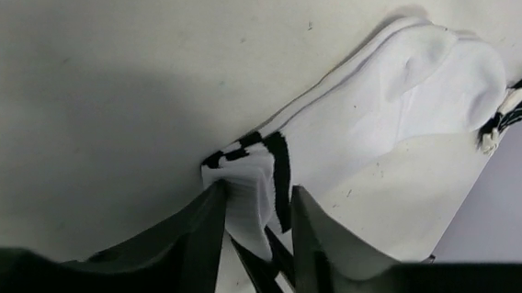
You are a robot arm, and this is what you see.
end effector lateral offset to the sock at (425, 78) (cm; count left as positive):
-10.2
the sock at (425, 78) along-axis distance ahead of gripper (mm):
99
